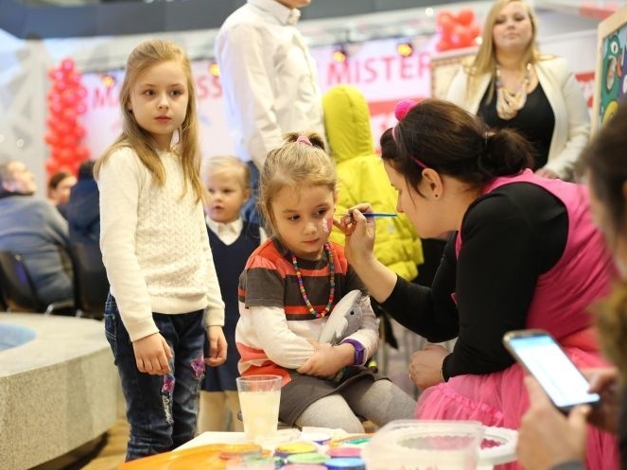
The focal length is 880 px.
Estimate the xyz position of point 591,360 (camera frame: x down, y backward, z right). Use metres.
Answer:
(0.25, -1.74, 0.55)

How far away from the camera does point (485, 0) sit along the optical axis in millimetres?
8866

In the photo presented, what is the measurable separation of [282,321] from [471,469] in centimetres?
91

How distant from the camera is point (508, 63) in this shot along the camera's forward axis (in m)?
3.77

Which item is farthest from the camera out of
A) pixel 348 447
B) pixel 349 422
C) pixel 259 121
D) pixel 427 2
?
pixel 427 2

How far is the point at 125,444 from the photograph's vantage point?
13.8ft

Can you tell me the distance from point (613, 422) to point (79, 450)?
3.18 meters

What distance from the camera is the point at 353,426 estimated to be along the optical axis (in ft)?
6.67

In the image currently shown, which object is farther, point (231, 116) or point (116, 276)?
point (231, 116)

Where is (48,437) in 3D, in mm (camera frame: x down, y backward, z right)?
(763, -3347, -999)

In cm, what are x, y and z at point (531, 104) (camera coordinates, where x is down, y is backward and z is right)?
(-53, -360, 89)

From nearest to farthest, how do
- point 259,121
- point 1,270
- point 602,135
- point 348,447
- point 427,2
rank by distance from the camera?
point 602,135
point 348,447
point 259,121
point 1,270
point 427,2

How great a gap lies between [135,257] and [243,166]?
138 cm

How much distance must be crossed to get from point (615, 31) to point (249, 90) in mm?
1481

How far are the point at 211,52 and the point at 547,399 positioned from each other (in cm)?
927

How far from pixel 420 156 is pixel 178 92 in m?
0.82

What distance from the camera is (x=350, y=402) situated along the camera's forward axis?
85.8 inches

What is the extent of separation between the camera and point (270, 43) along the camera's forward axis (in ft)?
11.2

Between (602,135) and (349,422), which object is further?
(349,422)

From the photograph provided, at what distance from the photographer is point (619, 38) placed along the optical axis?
3428 millimetres

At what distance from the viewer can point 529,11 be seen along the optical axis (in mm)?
3801

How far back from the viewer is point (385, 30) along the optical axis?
30.7ft

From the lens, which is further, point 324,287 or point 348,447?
point 324,287
